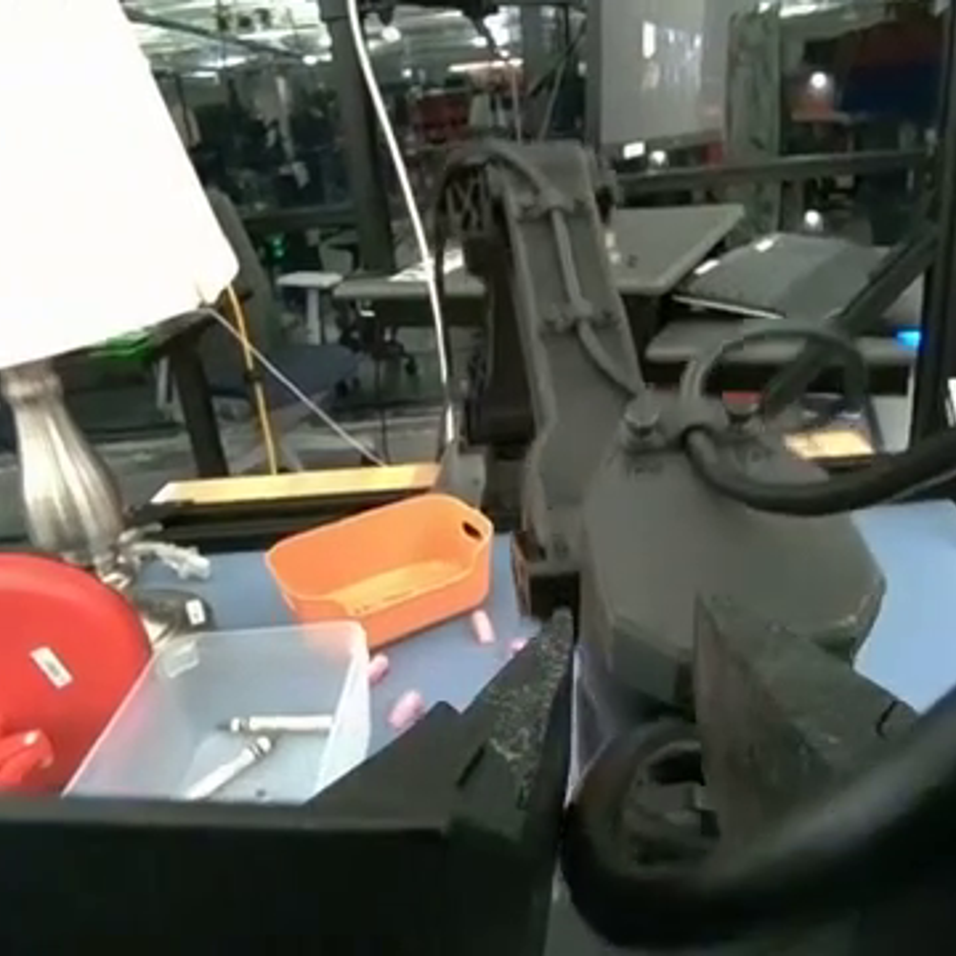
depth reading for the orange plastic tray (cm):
69
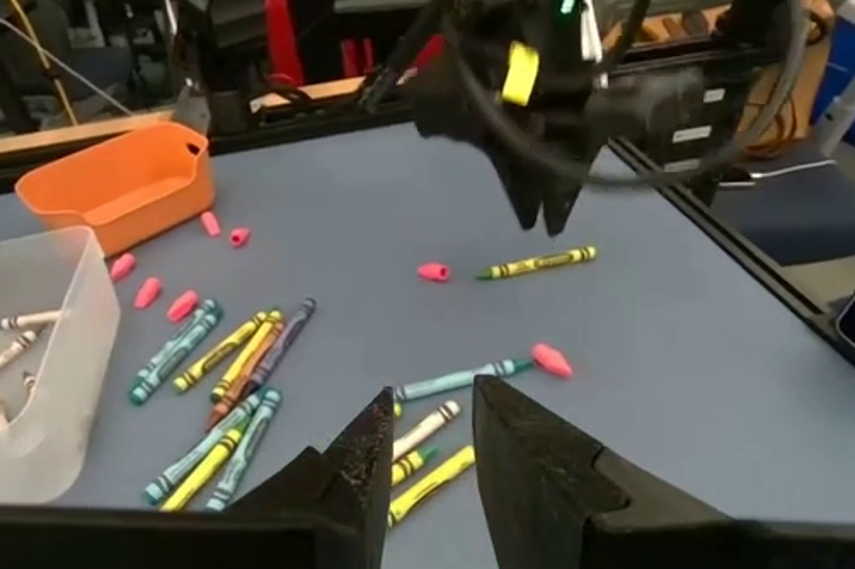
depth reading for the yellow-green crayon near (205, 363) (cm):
35
